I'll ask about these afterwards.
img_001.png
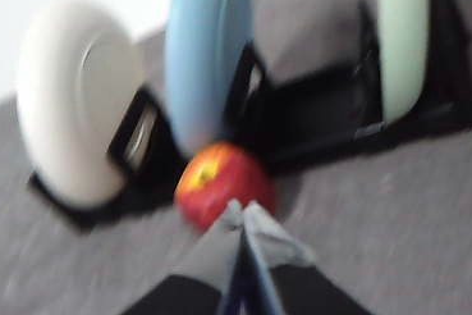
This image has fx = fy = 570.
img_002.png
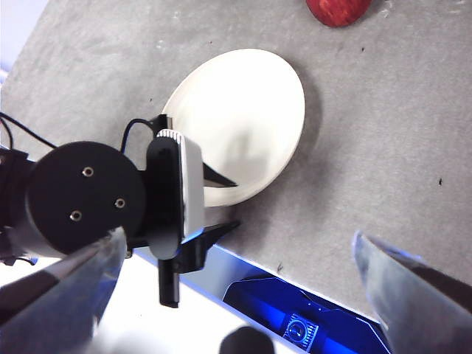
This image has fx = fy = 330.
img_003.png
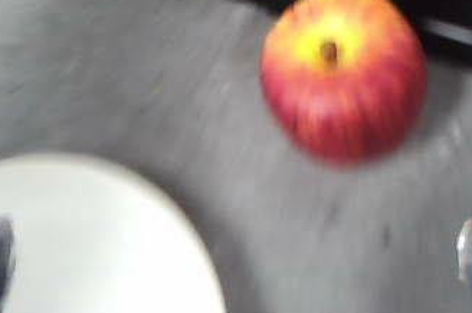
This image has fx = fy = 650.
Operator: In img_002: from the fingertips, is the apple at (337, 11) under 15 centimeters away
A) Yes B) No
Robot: B
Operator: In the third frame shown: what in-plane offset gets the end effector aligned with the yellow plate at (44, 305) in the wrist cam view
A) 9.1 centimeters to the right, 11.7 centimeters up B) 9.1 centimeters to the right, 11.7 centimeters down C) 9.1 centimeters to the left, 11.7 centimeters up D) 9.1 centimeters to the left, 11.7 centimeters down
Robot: D
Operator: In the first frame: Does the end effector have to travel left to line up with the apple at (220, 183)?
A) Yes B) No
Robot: A
